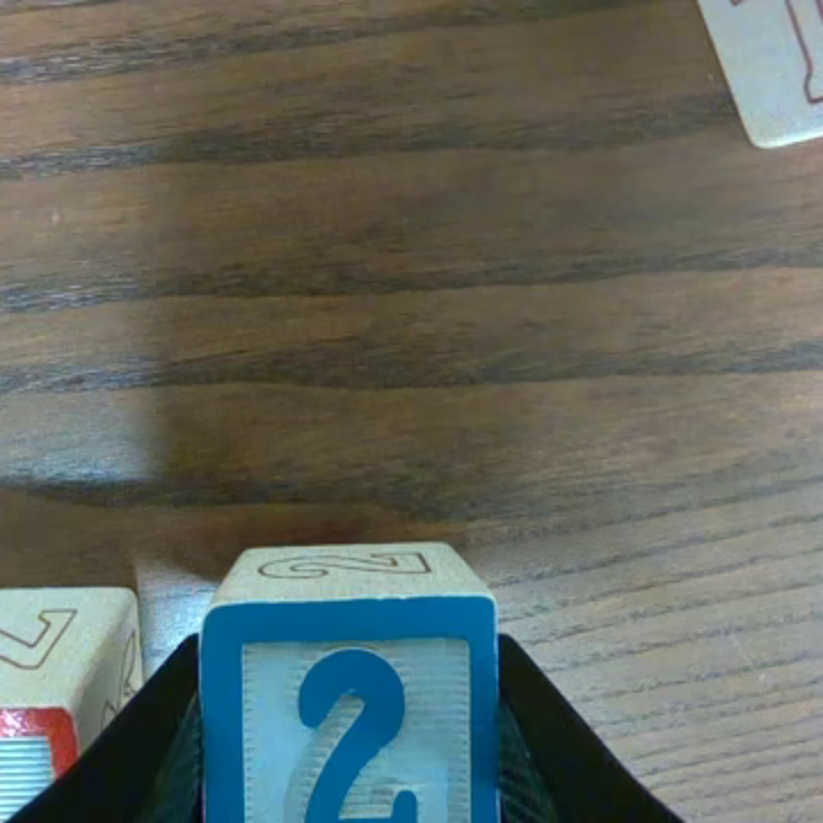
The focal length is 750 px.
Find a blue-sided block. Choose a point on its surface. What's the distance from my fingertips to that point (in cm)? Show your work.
Where the fingertips would meet: pixel (336, 676), depth ≈ 9.5 cm
Blue-sided block: pixel (350, 675), depth ≈ 7.8 cm
Ahead = object depth − fingertip depth = 7.8 − 9.5 = -1.7 cm
Right of the fingertips ≈ 0.2 cm
Down from the fingertips ≈ -0.6 cm
Total distance = √(ahead² + right² + down²) = √((-1.7)² + 0.2² + (-0.6)²) = 1.8 cm
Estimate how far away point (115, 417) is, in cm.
10.4
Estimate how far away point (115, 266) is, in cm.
9.9
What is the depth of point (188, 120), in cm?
9.6
